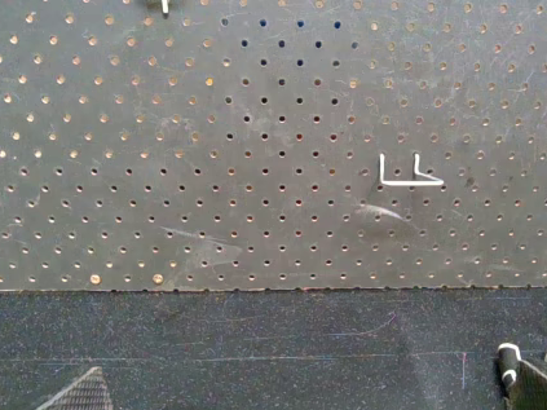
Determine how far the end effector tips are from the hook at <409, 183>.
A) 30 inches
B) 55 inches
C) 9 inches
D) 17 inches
C)
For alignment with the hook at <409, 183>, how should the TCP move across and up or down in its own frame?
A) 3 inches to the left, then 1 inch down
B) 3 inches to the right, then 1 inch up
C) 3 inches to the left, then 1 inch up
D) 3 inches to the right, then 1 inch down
D)
